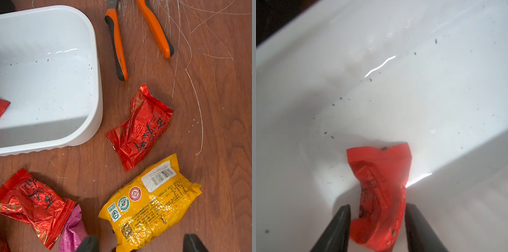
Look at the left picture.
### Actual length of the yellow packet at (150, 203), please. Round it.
10cm

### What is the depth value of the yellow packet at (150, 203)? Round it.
22cm

